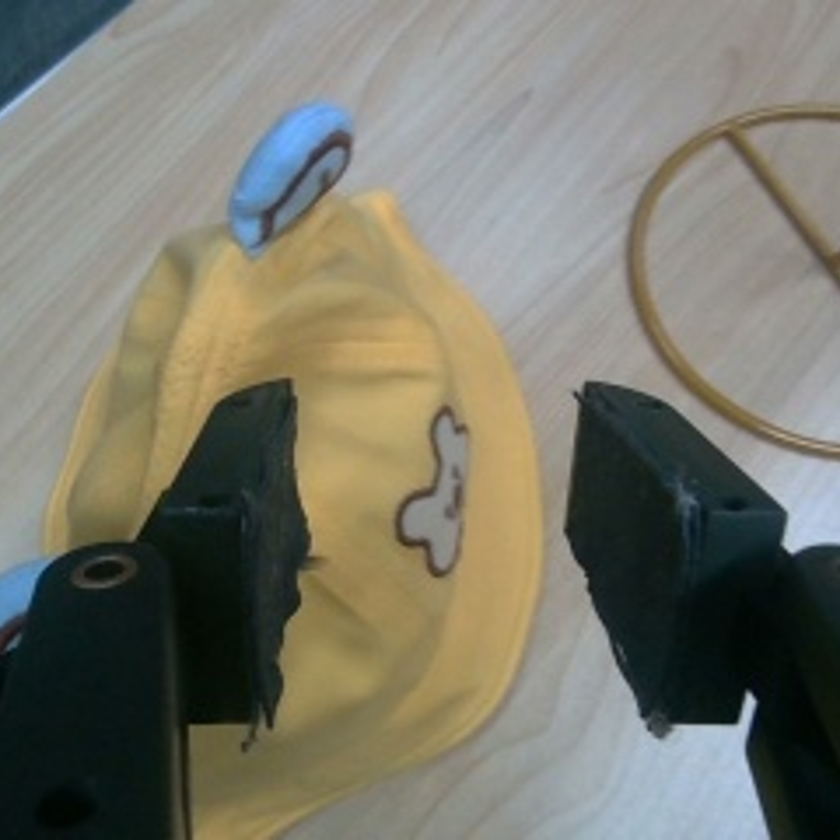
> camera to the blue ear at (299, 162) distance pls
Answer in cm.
From the viewpoint of this photo, the blue ear at (299, 162) is 17.2cm away.
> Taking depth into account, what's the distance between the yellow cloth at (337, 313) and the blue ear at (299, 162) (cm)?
The yellow cloth at (337, 313) and the blue ear at (299, 162) are 3.7cm apart.
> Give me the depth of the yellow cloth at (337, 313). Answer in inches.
From the viewpoint of this photo, the yellow cloth at (337, 313) is 7.5in away.
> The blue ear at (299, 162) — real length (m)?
Lengthwise, the blue ear at (299, 162) comes in at around 0.038m.
